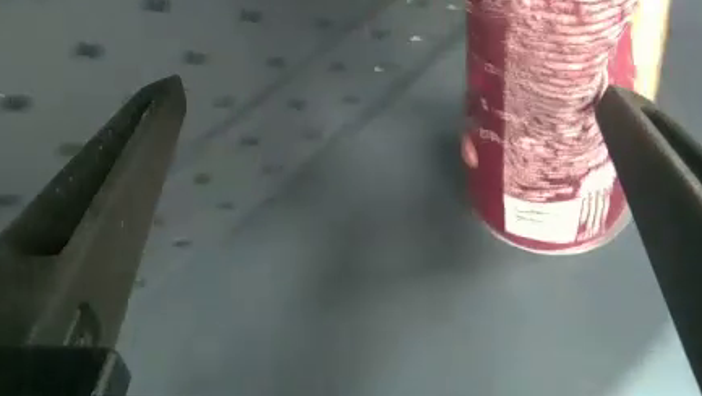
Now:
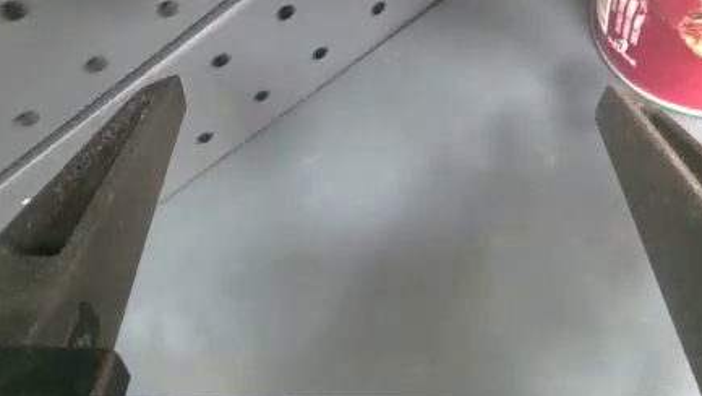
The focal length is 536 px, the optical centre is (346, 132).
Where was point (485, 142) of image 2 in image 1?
[400, 223]
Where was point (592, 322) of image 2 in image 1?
[491, 339]
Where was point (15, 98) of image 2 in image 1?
hidden
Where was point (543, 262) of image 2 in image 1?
[452, 303]
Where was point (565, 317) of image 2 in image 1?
[473, 339]
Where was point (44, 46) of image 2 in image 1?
hidden
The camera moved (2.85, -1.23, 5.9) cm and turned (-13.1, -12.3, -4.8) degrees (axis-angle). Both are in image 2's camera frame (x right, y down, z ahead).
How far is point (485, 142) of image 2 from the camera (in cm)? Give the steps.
In image 1: (400, 223)
Lens distortion: small
With the camera's turn undone = (400, 223) rotated by (13.1, 12.3, 4.8) degrees = (516, 110)
Disparity in y = 110 - 142 = -32 px
Pixels from centre = 110 - 132 = -22 px
Depth = (focal length × move down - pixels from centre × move ahead) / disparity = (536 × (-1.23) - (-22) × 5.9) / (-32) = (-659.28 - (-129.8)) / (-32) = -529.48 / (-32) = 16.5 cm
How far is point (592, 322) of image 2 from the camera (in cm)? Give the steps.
In image 1: (491, 339)
Lens distortion: small
With the camera's turn undone = (491, 339) rotated by (13.1, 12.3, 4.8) degrees = (597, 234)
Disparity in y = 234 - 322 = -88 px
Pixels from centre = 234 - 132 = 102 px
Depth = (focal length × move down - pixels from centre × move ahead) / disparity = (536 × (-1.23) - 102 × 5.9) / (-88) = (-659.28 - 601.8) / (-88) = -1261.08 / (-88) = 14.3 cm
